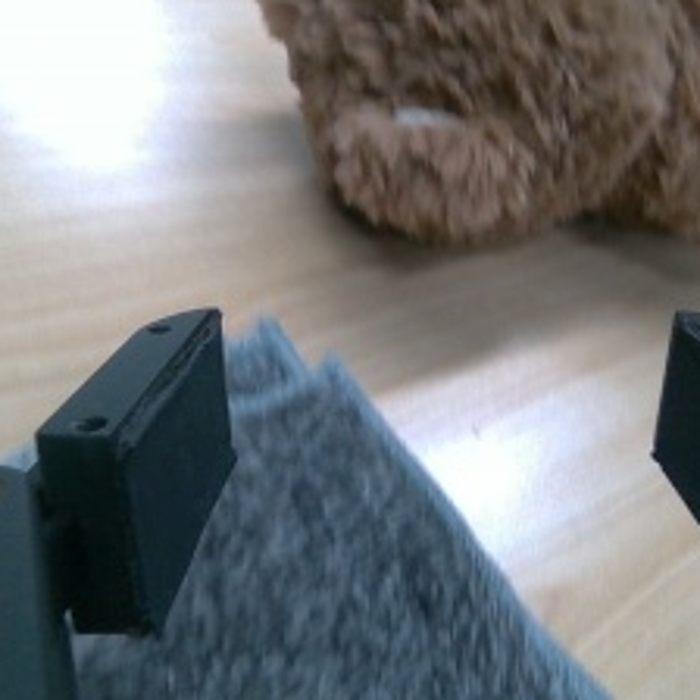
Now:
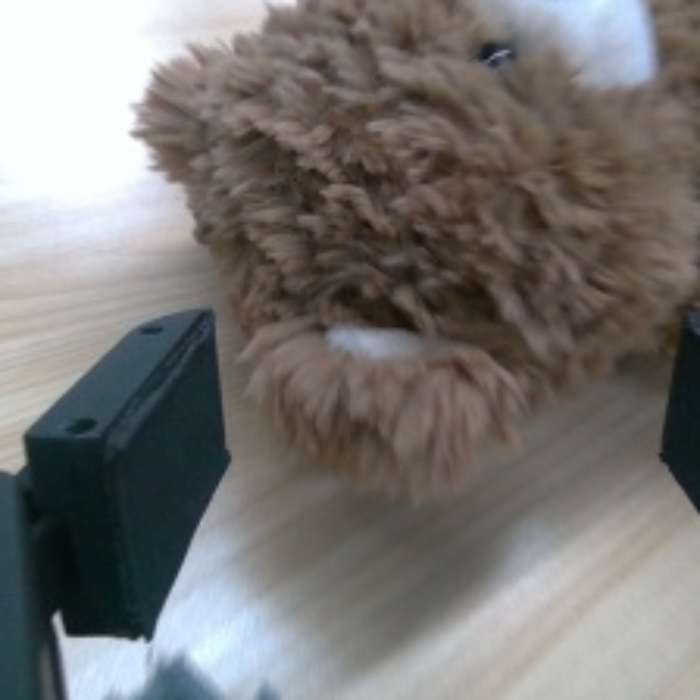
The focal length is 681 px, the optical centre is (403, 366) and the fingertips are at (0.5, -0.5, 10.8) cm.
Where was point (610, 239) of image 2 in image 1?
[601, 61]
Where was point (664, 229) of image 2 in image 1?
[641, 66]
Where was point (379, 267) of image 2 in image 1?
[439, 63]
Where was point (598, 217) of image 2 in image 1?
[594, 43]
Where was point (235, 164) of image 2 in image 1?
[341, 1]
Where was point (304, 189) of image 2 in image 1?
[390, 14]
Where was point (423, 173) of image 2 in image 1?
out of view
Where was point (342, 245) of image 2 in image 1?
[413, 49]
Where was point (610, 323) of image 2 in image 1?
[595, 123]
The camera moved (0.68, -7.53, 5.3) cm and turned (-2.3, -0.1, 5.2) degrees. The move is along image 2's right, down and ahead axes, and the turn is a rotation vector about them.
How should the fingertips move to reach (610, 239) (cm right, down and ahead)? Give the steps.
In image 1: (601, 61)
Lens distortion: small
Without the rotation = (601, 61) rotated by (2.3, 0.1, -5.2) degrees = (576, 10)
Parallax in y = 10 - 239 = -229 px
Pixels from centre = 10 - 366 = -356 px
Depth = (focal length · move down - pixels from centre · move ahead) / parallax = (681 · (-7.53) - (-356) · 5.3) / (-229) = (-5127.93 - (-1886.8)) / (-229) = -3241.13 / (-229) = 14.2 cm
Right of the camera = (x - centre x) · depth / focal length = (610 - 403) · 14.2 / 681 = 4.3 cm
Down from the camera = (y - centre y) · depth / focal length = (239 - 366) · 14.2 / 681 = -2.6 cm
Offset = (right, down, depth) - fingertips = (4.3, -2.6, 14.2) - (0.5, -0.5, 10.8) = (3.8, -2.1, 3.4) cm
Between the fingers? no
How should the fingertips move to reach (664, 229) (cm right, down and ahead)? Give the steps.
In image 1: (641, 66)
Lens distortion: small
Without the rotation = (641, 66) rotated by (2.3, 0.1, -5.2) degrees = (617, 12)
Parallax in y = 12 - 229 = -217 px
Pixels from centre = 12 - 366 = -354 px
Depth = (focal length · move down - pixels from centre · move ahead) / parallax = (681 · (-7.53) - (-354) · 5.3) / (-217) = (-5127.93 - (-1876.2)) / (-217) = -3251.73 / (-217) = 15.0 cm
Right of the camera = (x - centre x) · depth / focal length = (664 - 403) · 15.0 / 681 = 5.7 cm
Down from the camera = (y - centre y) · depth / focal length = (229 - 366) · 15.0 / 681 = -3.0 cm
Offset = (right, down, depth) - fingertips = (5.7, -3.0, 15.0) - (0.5, -0.5, 10.8) = (5.2, -2.5, 4.2) cm
Between the fingers? no
